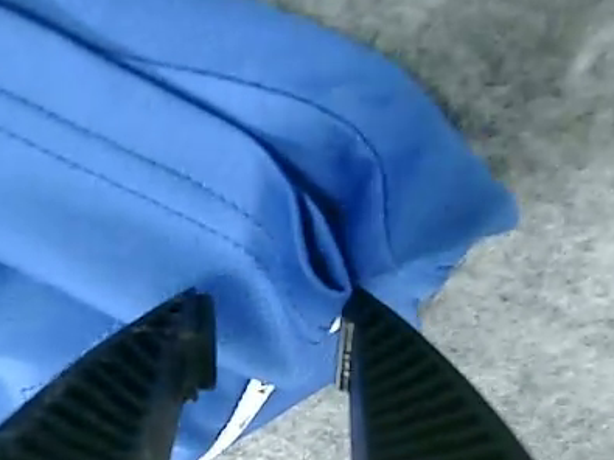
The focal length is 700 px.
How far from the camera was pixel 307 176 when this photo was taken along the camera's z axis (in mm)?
127

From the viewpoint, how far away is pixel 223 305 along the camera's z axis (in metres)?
0.140

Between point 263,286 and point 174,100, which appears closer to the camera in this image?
point 174,100

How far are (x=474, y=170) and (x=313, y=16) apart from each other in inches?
1.61

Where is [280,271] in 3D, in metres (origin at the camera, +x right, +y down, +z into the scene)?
(-0.005, 0.008, 0.136)

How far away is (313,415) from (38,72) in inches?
4.88

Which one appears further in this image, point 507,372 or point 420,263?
point 507,372

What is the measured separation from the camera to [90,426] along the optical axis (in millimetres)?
95

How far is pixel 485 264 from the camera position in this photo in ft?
0.509

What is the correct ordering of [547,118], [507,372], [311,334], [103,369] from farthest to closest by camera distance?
[507,372]
[311,334]
[547,118]
[103,369]

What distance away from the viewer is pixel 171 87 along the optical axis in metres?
0.116

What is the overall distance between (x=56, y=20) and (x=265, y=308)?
0.066 meters

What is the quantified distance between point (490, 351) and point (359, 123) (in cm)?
8.2

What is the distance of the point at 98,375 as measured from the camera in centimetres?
10.4

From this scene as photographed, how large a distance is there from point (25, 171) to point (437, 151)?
73mm

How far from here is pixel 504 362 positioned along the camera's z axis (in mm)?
180

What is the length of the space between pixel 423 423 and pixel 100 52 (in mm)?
75

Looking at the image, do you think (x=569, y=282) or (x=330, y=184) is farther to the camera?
(x=569, y=282)

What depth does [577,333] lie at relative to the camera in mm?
171

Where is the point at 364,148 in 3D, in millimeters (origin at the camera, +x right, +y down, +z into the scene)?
(10, -14, 123)

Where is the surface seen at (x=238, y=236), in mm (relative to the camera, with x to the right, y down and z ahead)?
(-13, 1, 130)

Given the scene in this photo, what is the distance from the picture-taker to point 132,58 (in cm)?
11.1

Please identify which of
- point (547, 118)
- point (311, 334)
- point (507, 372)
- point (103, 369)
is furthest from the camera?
point (507, 372)
